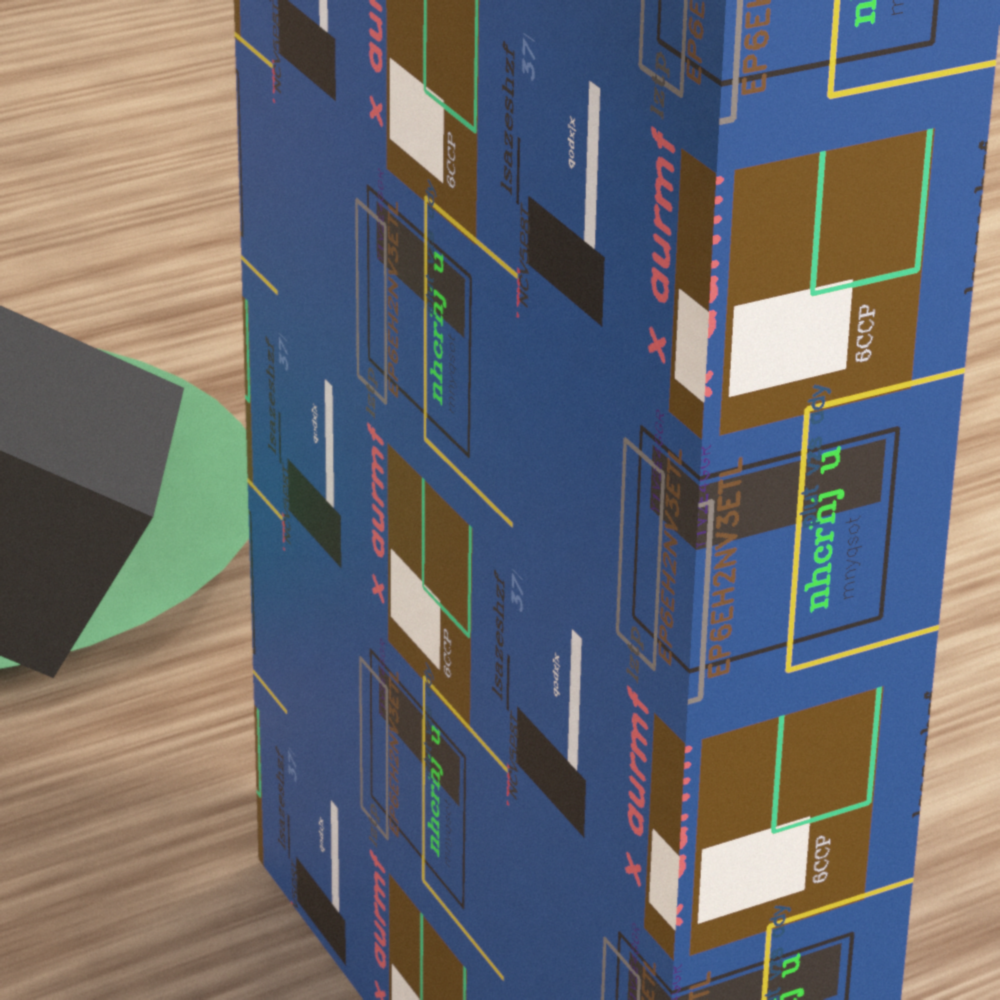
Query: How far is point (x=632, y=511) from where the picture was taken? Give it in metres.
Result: around 0.549 meters
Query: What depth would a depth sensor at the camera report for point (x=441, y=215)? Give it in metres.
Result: around 0.594 meters
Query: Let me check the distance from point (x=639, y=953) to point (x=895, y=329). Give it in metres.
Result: around 0.133 meters
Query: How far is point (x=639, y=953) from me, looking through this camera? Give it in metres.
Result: around 0.588 meters
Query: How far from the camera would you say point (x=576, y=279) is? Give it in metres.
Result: around 0.549 meters
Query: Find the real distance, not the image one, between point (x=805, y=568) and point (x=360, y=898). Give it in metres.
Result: around 0.207 meters
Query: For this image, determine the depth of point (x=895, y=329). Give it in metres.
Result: around 0.529 meters
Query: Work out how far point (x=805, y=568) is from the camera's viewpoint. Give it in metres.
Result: around 0.545 meters
